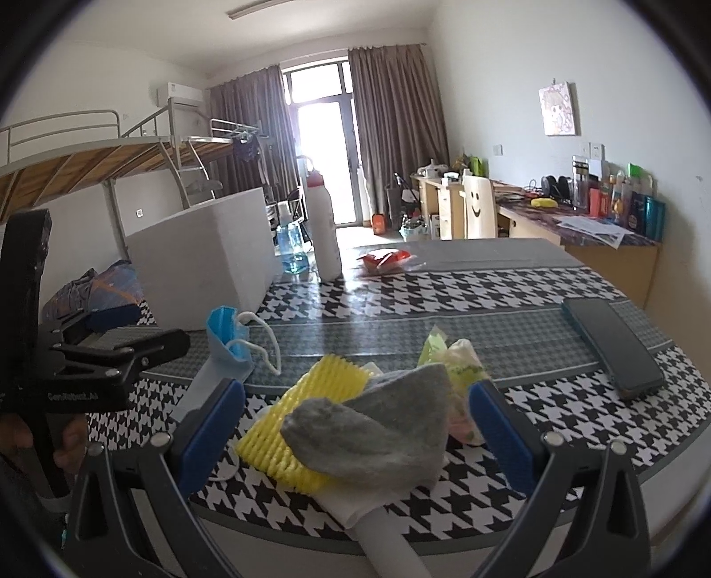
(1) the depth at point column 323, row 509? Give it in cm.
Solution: around 12 centimeters
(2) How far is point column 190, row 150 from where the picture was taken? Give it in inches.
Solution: around 63 inches
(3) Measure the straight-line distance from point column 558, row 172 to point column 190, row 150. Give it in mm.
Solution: around 2489 millimeters
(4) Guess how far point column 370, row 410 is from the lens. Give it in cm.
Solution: around 14 centimeters
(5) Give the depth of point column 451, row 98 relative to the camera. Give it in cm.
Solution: around 231 centimeters
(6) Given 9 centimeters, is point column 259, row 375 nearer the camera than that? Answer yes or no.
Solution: no
